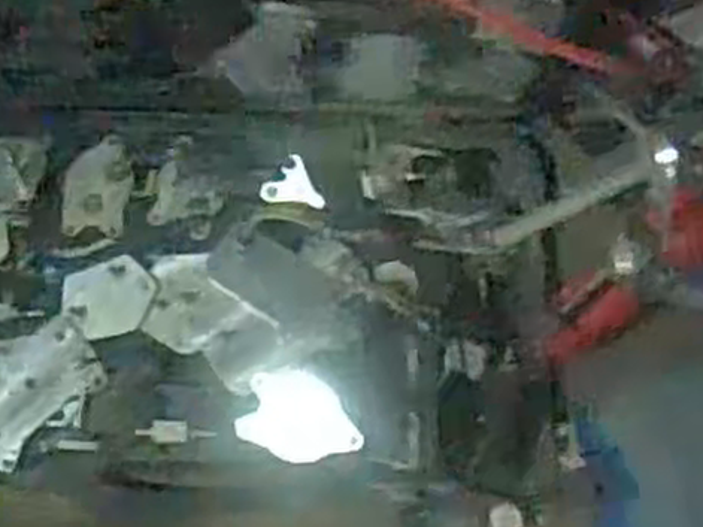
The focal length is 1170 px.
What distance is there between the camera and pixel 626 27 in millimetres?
1289

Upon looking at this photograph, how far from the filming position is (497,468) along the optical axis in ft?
4.325

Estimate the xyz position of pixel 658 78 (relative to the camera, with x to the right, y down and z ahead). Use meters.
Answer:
(0.342, -0.204, 1.398)

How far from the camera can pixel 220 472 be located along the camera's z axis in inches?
50.31

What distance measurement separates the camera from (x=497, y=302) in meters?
1.428

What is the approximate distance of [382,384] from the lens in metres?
1.318

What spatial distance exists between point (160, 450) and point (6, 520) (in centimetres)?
18.8

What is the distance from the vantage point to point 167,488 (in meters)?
1.275

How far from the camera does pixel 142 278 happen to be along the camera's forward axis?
1298mm

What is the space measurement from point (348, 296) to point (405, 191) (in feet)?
0.505

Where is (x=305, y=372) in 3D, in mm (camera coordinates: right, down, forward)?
(-51, 120, 1285)

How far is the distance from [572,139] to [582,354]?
0.276 m

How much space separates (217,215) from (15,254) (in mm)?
232

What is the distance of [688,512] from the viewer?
1.238m

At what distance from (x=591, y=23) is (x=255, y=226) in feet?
1.336

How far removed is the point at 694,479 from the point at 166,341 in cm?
57.5

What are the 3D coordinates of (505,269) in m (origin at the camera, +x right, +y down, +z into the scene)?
(0.179, 0.010, 1.423)

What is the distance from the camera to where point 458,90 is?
1.357m
